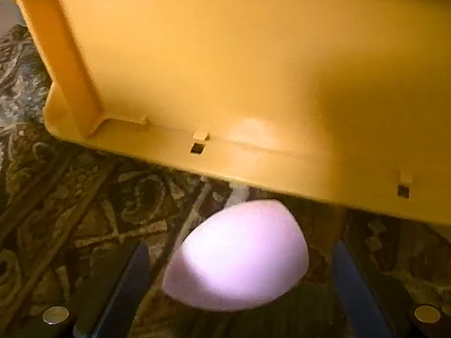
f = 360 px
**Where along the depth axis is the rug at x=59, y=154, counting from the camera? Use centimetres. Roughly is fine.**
It's about 19 cm away.

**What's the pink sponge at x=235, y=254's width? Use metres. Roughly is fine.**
Looks like 0.04 m.

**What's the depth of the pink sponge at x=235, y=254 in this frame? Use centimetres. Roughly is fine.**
About 12 cm from the camera.

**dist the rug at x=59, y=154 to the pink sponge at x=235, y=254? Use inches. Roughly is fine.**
The distance is about 5 in.

